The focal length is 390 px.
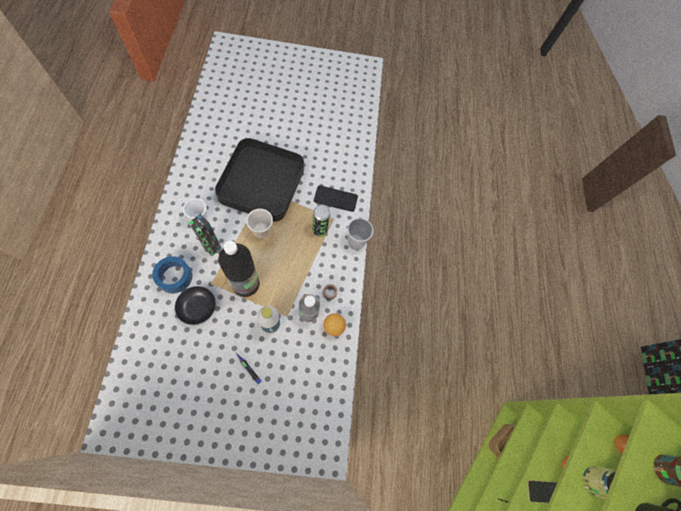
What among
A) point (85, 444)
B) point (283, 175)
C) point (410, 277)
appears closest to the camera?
point (85, 444)

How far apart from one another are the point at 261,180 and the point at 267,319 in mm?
555

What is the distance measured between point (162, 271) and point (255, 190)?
414 millimetres

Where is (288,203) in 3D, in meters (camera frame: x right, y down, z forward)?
(-0.179, -0.179, 1.373)

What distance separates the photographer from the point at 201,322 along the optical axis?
1.194m

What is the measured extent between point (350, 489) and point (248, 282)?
0.602 m

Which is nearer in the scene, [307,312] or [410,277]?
[307,312]

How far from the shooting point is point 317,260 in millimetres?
1327

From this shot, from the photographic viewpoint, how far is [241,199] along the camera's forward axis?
54.32 inches

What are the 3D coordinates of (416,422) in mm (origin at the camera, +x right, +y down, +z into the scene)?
(369, 805, 1907)

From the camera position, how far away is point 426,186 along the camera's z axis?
7.903ft

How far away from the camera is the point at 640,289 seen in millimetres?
2289

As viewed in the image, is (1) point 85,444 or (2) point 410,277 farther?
(2) point 410,277

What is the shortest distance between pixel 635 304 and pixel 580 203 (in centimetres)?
67.1

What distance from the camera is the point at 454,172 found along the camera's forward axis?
8.099 feet

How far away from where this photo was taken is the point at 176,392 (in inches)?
44.75

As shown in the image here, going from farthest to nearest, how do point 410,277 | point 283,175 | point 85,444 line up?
point 410,277 → point 283,175 → point 85,444

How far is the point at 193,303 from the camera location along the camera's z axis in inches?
48.45

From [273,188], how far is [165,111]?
1.477m

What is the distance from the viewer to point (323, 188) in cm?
142.2

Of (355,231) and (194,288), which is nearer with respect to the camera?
(194,288)

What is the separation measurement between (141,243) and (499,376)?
2001mm

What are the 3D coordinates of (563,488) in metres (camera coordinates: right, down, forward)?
(0.704, 0.733, 1.241)
